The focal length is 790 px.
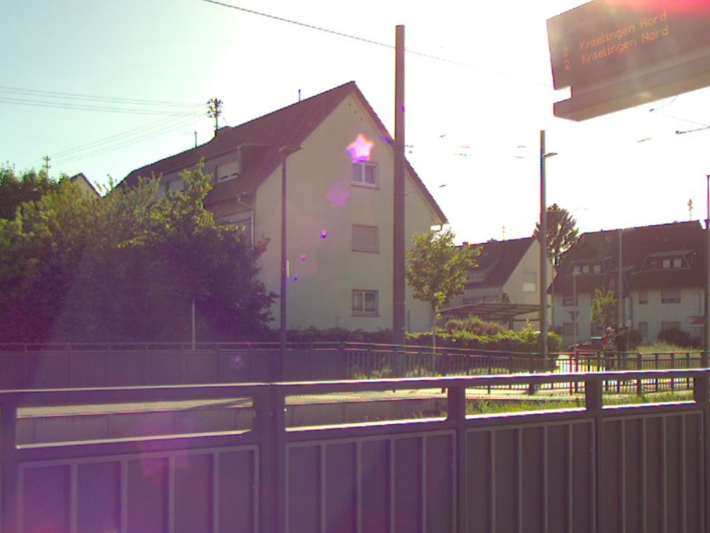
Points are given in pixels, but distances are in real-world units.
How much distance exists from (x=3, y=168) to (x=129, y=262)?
62.8 feet

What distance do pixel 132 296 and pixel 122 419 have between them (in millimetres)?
14931

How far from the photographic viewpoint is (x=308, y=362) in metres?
15.9

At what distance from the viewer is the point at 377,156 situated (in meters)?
36.7

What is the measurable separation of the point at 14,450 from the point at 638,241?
3101 inches

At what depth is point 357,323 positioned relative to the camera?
29572 millimetres

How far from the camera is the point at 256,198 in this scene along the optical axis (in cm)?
3212

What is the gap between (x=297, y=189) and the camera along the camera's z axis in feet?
110

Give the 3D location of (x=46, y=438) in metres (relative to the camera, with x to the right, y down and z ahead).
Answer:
(-4.02, 2.15, 9.84)

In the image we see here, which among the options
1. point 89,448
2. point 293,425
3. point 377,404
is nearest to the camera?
point 89,448

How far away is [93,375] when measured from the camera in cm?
1318

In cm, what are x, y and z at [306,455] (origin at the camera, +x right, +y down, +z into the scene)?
(-52, 190, 821)

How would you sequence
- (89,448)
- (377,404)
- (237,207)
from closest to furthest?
(89,448), (377,404), (237,207)

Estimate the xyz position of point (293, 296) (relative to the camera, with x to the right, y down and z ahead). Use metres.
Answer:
(-2.65, 1.20, 33.08)

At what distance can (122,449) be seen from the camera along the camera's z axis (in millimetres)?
8558

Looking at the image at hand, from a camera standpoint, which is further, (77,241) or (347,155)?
(347,155)

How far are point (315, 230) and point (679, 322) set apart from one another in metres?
50.3

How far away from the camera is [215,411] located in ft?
37.5

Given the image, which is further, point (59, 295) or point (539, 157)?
point (539, 157)

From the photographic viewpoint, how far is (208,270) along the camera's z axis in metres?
24.7

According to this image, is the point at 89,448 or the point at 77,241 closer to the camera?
the point at 89,448

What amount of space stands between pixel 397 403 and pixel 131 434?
16.2 ft

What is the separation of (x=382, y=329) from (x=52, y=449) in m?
21.3
